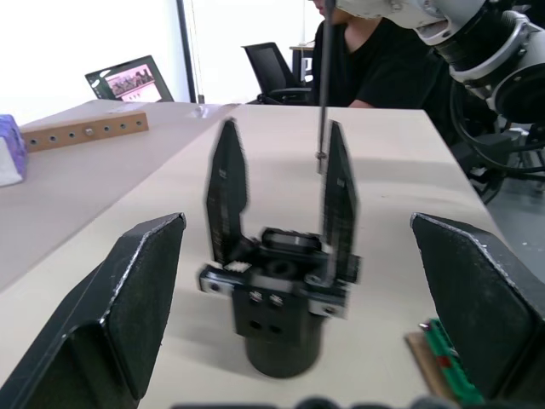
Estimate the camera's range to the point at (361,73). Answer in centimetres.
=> 91.3
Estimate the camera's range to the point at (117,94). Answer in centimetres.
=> 95.5
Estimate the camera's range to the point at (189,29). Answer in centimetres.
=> 144.1
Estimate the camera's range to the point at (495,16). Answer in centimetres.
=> 26.6
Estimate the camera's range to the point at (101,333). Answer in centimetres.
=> 5.8
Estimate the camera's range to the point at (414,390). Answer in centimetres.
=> 17.9
